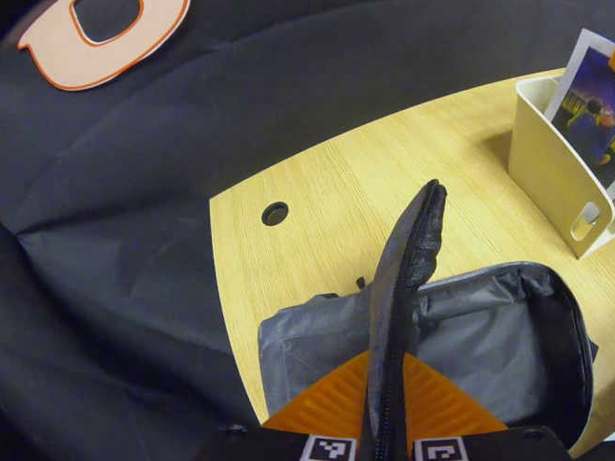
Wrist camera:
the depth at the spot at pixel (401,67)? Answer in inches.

approx. 19.7 inches

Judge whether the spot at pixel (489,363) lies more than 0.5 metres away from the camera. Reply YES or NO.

NO

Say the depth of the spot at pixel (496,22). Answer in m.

approx. 0.386 metres

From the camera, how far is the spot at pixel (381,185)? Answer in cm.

approx. 52.4 centimetres

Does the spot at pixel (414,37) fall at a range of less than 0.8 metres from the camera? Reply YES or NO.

YES

